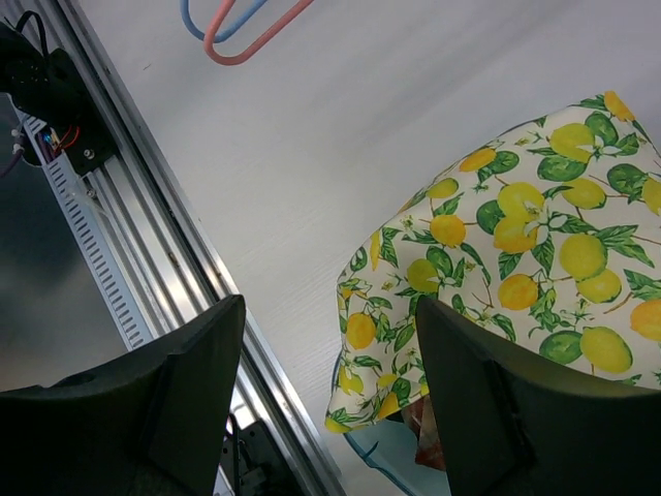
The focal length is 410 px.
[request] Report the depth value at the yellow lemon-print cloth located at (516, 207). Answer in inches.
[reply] 8.8 inches.
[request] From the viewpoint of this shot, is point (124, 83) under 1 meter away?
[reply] Yes.
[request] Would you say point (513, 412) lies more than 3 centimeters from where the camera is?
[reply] Yes.
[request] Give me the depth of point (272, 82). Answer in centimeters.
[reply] 52.3 centimeters.
